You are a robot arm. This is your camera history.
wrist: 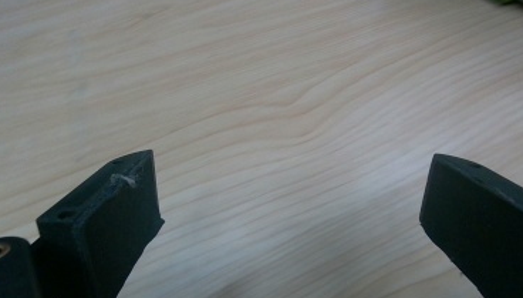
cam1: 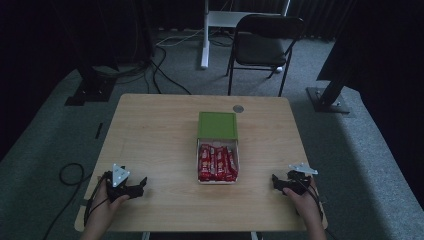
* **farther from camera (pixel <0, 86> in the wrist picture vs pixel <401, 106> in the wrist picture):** pixel <0, 86> in the wrist picture
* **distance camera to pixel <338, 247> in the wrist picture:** 12.8 cm
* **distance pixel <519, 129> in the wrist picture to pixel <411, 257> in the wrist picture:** 9.2 cm
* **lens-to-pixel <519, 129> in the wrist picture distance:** 15.2 cm
